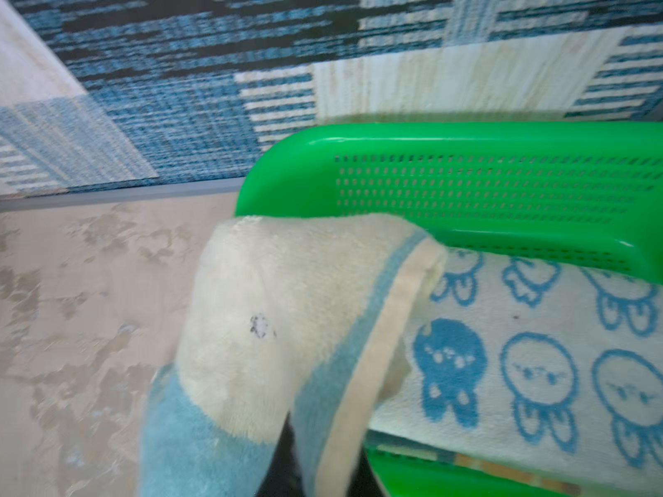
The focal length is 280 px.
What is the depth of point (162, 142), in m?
0.314
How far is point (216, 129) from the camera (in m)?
0.301
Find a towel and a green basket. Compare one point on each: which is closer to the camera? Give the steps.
Towel: at (550, 361), depth: about 19.3 cm
Green basket: at (602, 195), depth: about 22.4 cm
Comparison: 19.3 < 22.4
Answer: towel
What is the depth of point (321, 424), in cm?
7.2
